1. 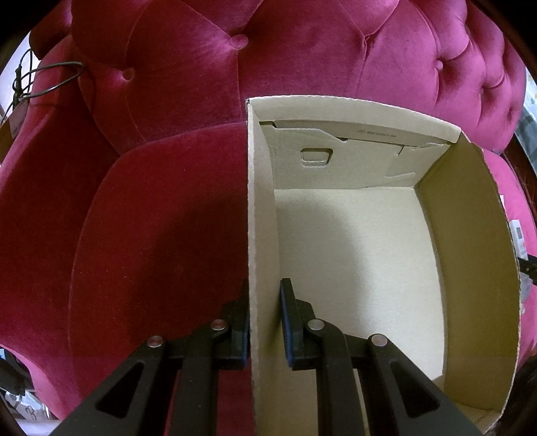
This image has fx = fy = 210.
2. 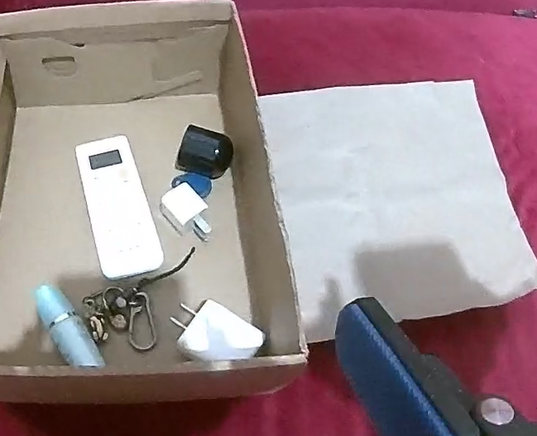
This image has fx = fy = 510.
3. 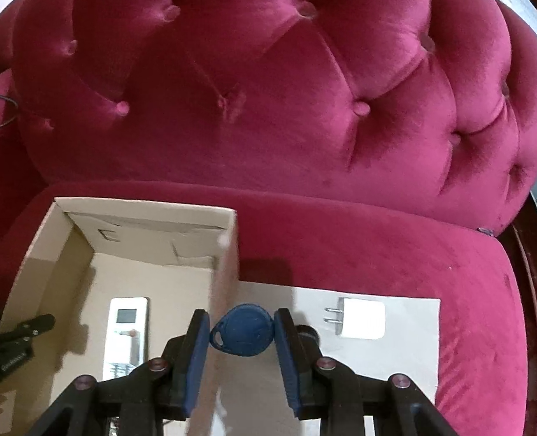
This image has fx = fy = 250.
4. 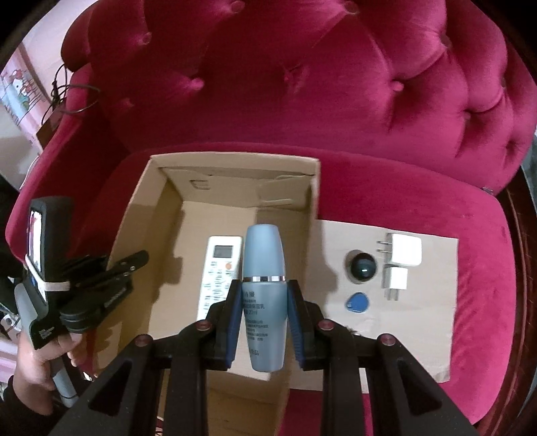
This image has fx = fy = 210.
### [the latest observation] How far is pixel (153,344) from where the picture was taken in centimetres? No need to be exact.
Estimated at 6 cm.

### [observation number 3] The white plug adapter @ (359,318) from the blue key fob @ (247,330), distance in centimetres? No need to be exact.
approx 17 cm

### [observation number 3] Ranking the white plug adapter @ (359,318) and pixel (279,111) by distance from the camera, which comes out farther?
Pixel (279,111) is more distant.

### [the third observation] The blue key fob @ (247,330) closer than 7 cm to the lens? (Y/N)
N

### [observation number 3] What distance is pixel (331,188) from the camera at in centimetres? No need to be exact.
Estimated at 39 cm.

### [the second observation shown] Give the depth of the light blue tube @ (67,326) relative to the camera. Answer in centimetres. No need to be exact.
It's 33 cm away.

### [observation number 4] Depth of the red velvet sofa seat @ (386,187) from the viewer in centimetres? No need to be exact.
31 cm from the camera.

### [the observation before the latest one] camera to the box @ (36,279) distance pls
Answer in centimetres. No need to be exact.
Roughly 18 cm.

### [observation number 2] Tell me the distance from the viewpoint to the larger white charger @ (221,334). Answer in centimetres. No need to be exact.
It's about 35 cm away.

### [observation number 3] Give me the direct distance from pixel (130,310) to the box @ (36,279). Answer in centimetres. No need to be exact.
Close to 12 cm.

